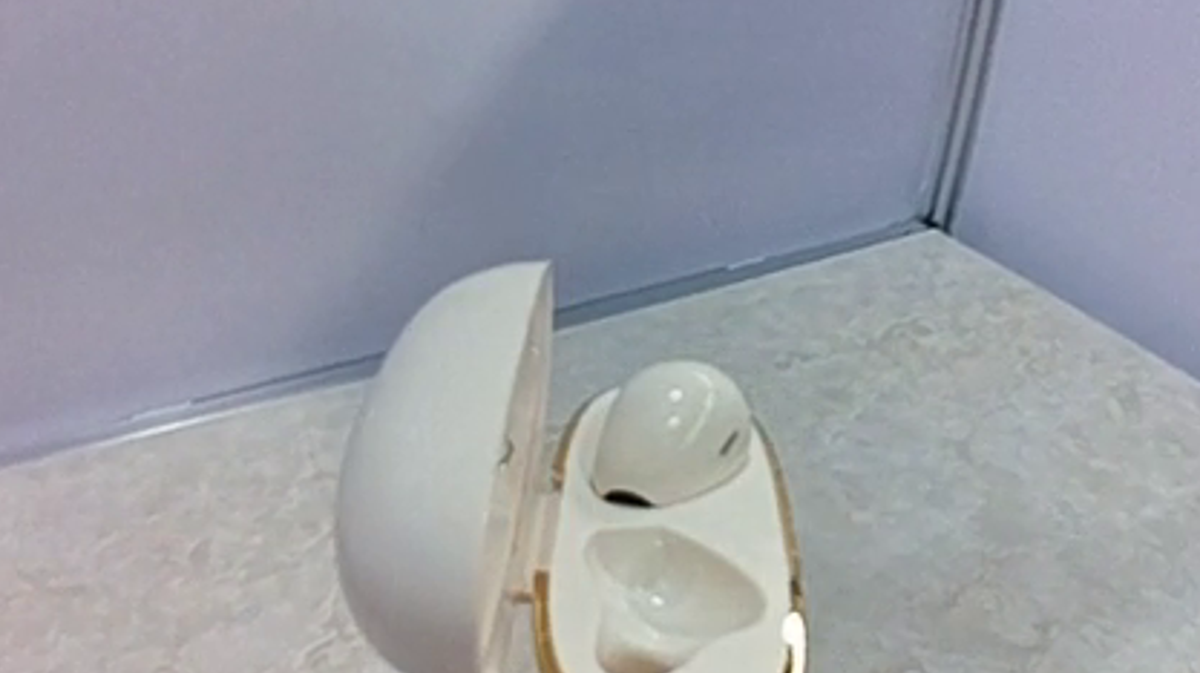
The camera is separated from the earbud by 9.1 cm.
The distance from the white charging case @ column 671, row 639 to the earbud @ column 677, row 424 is 2.2 cm.
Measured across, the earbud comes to 1.4 cm.
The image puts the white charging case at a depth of 7.5 cm.
